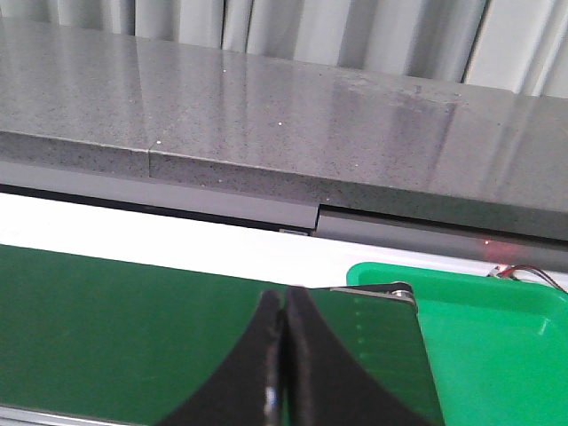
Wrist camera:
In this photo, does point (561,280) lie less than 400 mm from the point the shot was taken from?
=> no
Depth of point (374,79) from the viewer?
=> 1024 mm
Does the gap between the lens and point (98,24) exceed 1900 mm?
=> no
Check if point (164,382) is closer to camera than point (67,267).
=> yes
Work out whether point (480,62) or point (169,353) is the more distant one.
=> point (480,62)
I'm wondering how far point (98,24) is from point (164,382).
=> 1050 mm
